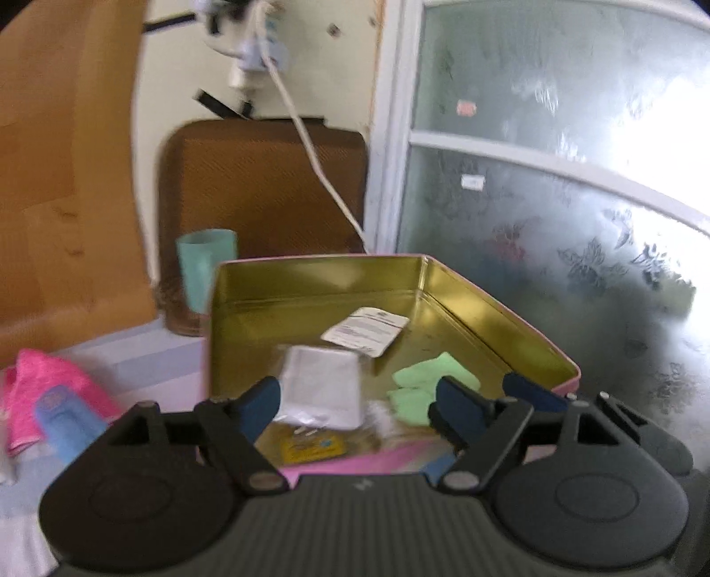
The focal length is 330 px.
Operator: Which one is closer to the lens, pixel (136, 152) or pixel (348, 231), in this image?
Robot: Pixel (136, 152)
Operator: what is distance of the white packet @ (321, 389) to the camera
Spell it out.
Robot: Ten inches
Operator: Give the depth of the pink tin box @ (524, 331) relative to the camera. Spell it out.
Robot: Twelve inches
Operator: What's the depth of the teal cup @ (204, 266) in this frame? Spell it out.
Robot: Fourteen inches
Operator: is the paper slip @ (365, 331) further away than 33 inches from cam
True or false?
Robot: False
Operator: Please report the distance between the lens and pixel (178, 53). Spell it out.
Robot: Eleven inches
